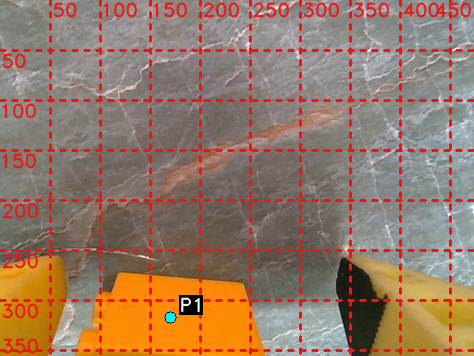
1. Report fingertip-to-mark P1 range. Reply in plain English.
That's about 1.3 cm.
